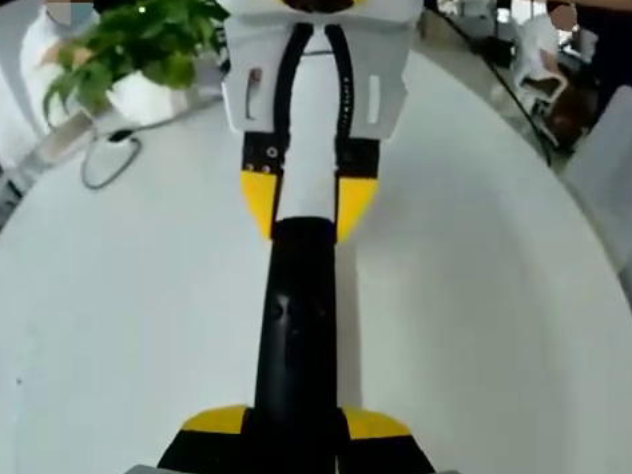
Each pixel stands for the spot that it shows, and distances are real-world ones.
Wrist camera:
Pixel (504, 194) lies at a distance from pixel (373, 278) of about 160 mm.
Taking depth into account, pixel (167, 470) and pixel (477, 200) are 267 mm apart.
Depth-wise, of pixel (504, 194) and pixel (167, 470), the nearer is pixel (167, 470).
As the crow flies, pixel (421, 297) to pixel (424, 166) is 143 mm.
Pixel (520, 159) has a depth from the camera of 254 mm.
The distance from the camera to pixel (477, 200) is 220 mm.
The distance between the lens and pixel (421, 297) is 172 mm.
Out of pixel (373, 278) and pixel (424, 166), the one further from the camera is pixel (424, 166).
